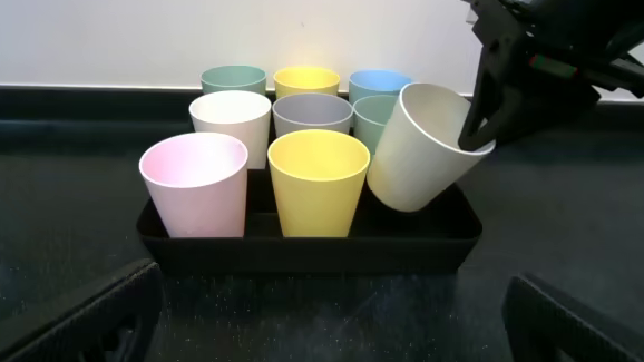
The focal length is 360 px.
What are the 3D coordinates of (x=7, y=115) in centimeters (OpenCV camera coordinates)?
(-44.6, -9.3, 49.7)

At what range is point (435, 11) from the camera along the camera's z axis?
1.438 ft

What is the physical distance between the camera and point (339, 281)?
28.7 cm

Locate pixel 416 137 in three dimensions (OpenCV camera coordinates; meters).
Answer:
(0.061, -0.028, 0.235)

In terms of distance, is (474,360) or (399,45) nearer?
(474,360)

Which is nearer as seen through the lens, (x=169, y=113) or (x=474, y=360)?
(x=474, y=360)

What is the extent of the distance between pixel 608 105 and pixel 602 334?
0.572m

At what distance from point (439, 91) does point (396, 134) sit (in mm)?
54

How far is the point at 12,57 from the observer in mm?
471

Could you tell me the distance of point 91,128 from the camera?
496mm

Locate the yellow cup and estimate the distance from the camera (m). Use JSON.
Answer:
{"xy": [319, 183], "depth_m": 0.245}

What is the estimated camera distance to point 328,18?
44.1 cm

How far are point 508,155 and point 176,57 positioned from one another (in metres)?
0.459

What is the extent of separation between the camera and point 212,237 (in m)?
0.261

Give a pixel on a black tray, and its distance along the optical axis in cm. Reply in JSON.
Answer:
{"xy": [299, 251], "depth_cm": 27.3}

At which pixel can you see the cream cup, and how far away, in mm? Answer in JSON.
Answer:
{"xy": [421, 154], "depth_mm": 238}

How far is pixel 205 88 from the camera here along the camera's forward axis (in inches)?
16.42

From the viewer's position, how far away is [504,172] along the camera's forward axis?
0.440 meters

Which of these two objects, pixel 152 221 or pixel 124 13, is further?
pixel 124 13

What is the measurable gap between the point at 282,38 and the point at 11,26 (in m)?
0.349
